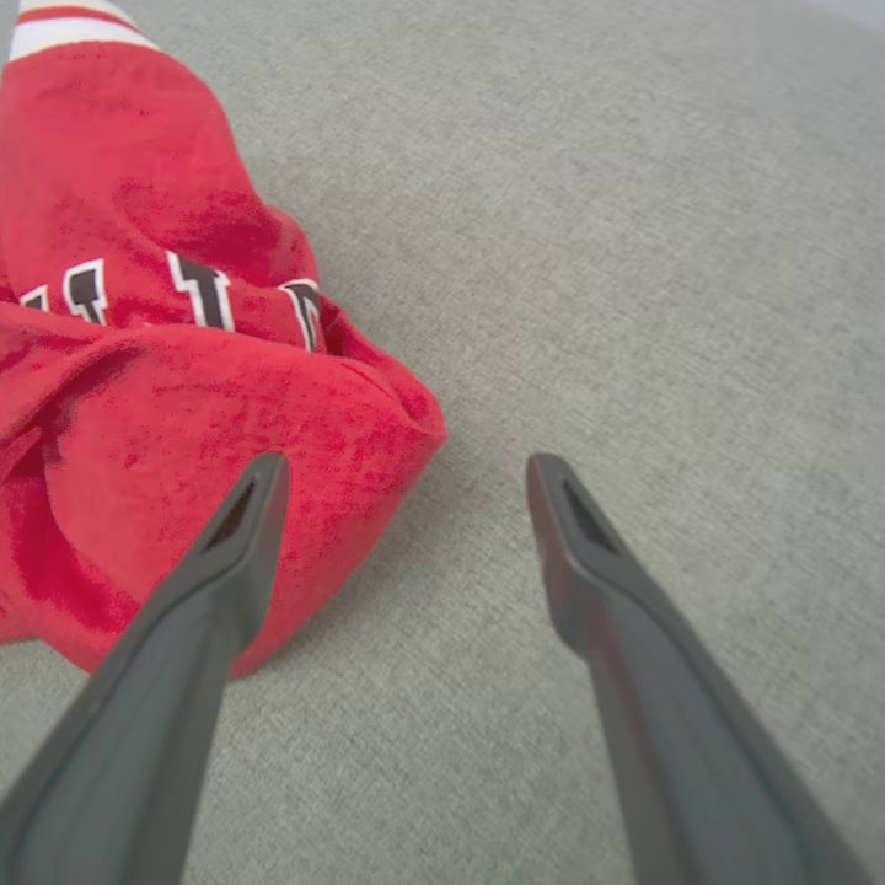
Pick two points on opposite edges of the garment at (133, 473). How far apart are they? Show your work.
True size ≈ 15.5 cm
Opposite edges: (84, 667), (224, 118)
Apparent size = √((224 - 84)² + (667 - 118)²) = 567 px
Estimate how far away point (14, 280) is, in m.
0.155
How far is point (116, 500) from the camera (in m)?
0.146
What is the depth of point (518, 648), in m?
0.171
